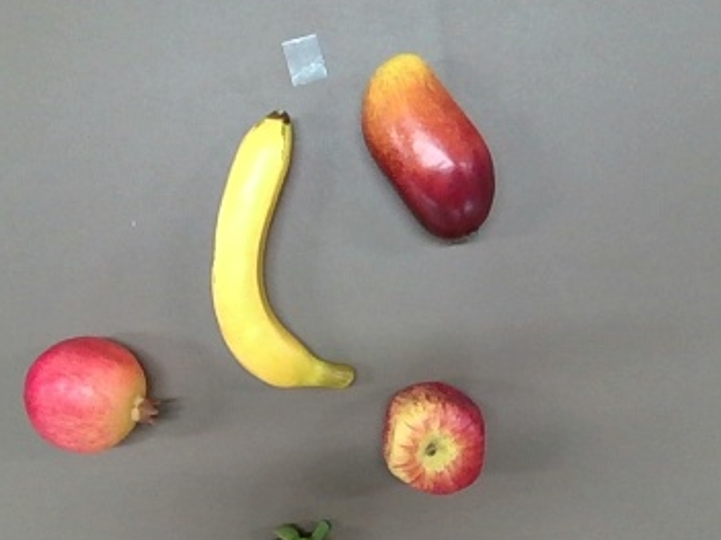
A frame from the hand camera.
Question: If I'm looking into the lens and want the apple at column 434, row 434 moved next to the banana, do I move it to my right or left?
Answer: right

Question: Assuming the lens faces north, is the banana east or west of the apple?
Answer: west

